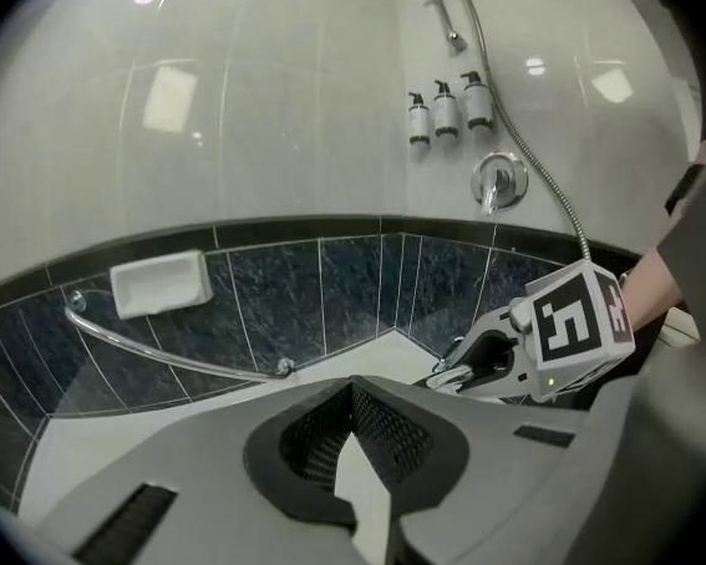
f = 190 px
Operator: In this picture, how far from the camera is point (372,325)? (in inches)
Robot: 28.6 in
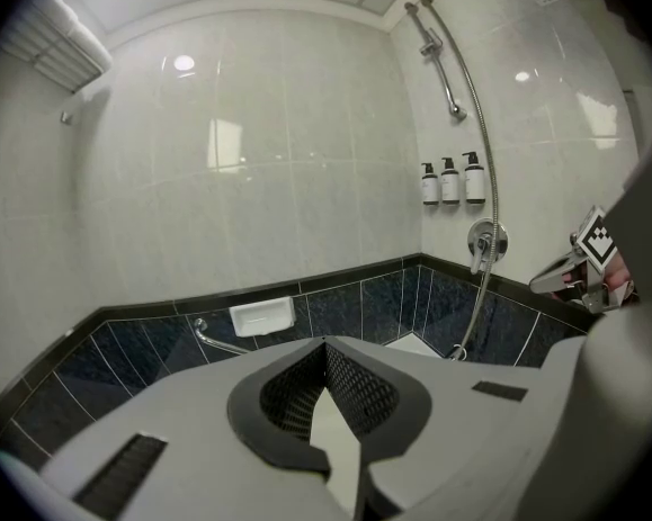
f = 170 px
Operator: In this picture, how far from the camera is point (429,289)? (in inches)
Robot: 29.4 in
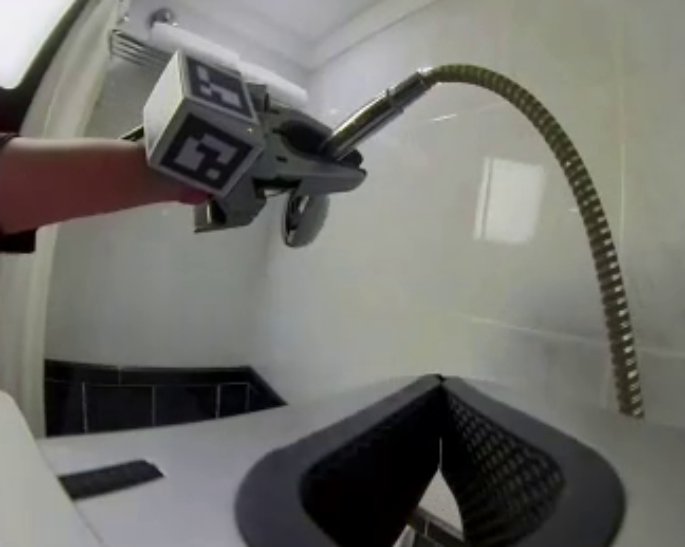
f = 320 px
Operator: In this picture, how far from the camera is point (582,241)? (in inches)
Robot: 14.4 in
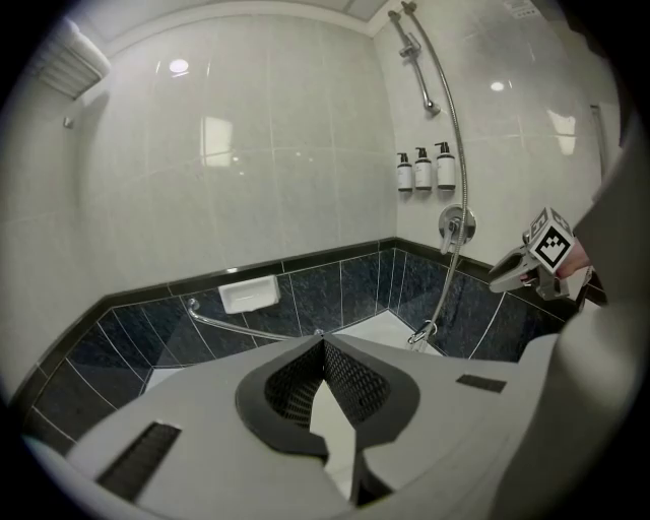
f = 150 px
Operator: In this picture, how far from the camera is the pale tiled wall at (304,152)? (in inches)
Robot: 19.4 in
